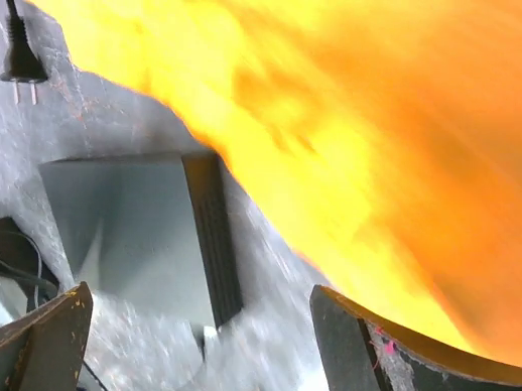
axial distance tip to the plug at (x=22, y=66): 0.192 meters.
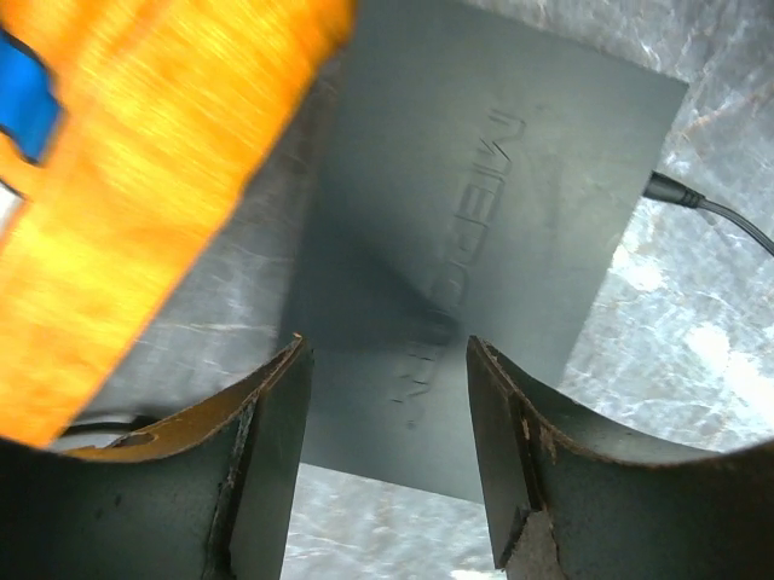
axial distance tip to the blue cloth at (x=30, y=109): 0.038 meters.
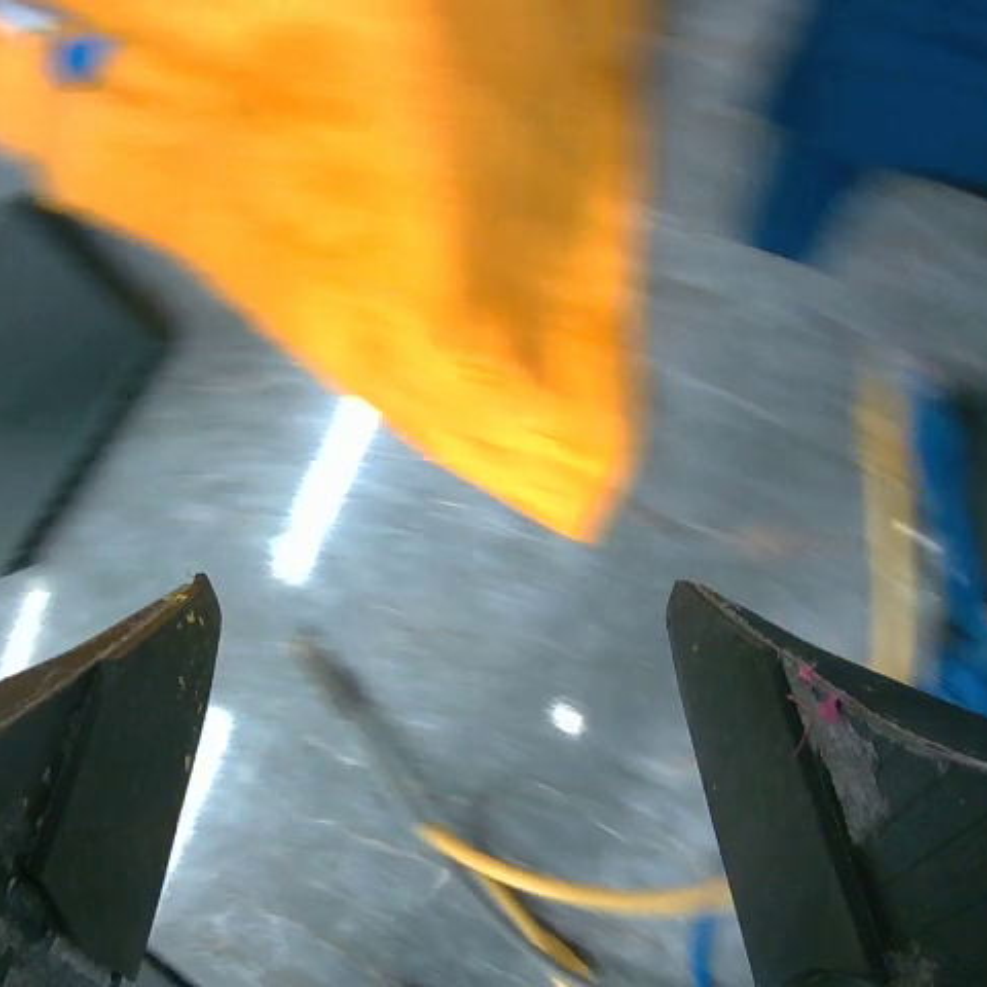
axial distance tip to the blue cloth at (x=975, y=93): 0.146 meters.
